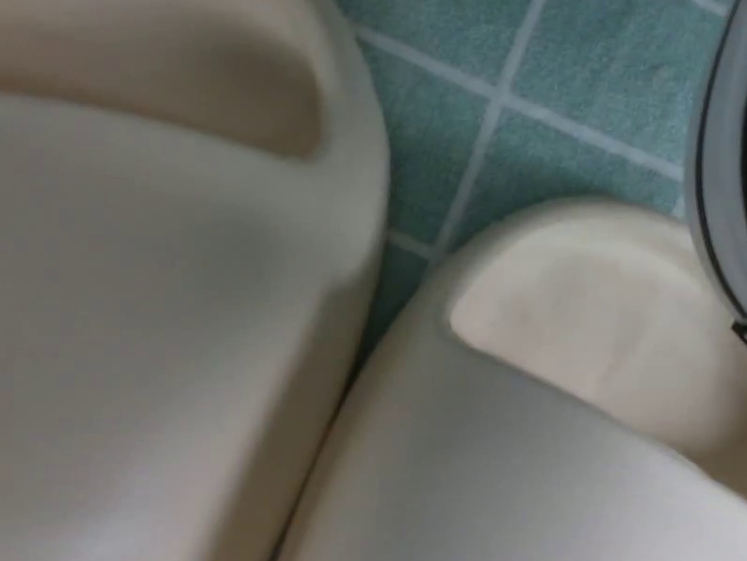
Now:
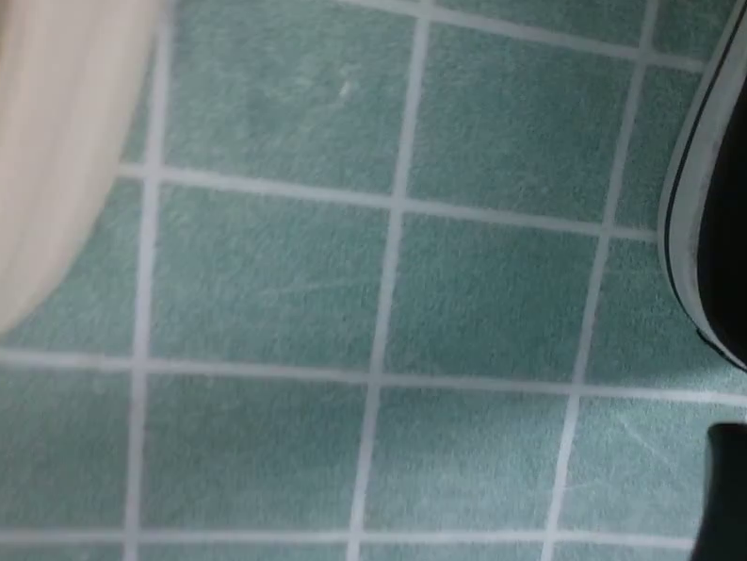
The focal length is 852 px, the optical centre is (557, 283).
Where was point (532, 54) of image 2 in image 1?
out of view
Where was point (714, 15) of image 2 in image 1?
out of view
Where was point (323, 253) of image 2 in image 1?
out of view
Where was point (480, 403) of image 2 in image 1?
out of view
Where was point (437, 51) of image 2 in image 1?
out of view
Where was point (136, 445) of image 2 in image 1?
out of view
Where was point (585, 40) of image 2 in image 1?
out of view
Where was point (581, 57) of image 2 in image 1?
out of view
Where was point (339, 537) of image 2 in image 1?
out of view
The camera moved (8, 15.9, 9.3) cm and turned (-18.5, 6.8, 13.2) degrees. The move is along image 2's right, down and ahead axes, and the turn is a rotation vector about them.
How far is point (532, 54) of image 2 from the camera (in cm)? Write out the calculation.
Match in image 1: out of view, so can't triangulate
Depth ≈ 18.4 cm
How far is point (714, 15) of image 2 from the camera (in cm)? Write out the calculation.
Match in image 1: out of view, so can't triangulate
Depth ≈ 19.1 cm
